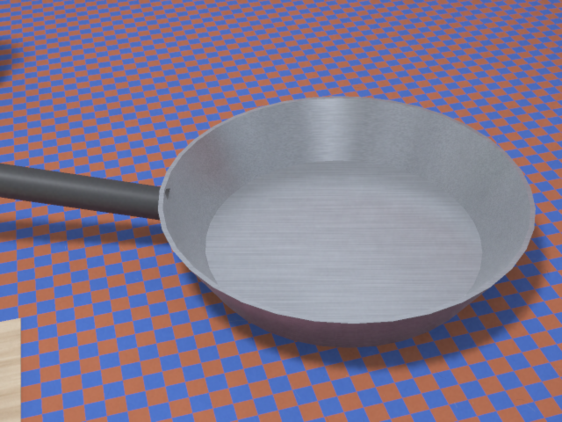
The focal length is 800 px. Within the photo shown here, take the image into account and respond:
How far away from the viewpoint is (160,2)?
87.1 centimetres

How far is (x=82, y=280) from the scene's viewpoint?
523 mm

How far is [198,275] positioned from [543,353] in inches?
8.05

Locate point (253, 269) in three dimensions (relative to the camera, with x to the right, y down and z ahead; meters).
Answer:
(-0.018, 0.038, 0.521)

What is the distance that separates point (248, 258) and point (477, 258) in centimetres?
15.0

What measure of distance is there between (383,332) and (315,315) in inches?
2.17

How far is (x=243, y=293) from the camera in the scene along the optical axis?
1.654 ft

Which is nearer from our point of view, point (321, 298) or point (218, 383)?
point (218, 383)

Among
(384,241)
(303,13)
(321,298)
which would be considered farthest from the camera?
(303,13)

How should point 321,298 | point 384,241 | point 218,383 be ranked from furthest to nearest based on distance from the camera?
point 384,241
point 321,298
point 218,383

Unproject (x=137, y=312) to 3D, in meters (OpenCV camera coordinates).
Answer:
(-0.089, 0.063, 0.498)

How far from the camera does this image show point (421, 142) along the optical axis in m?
0.60

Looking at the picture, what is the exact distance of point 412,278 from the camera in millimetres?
512

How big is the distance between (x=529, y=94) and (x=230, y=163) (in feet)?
0.93

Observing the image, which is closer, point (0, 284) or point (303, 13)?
point (0, 284)

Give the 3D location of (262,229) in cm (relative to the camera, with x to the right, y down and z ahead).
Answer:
(-1.3, 1.3, 55.3)

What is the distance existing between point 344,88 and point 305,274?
0.25 m

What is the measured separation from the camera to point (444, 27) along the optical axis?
2.650ft

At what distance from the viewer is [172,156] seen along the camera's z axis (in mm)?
634

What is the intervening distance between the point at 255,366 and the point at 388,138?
227 mm

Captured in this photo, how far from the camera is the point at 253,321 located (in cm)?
47.8

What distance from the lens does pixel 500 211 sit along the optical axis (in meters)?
0.53

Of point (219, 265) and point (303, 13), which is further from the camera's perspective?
point (303, 13)
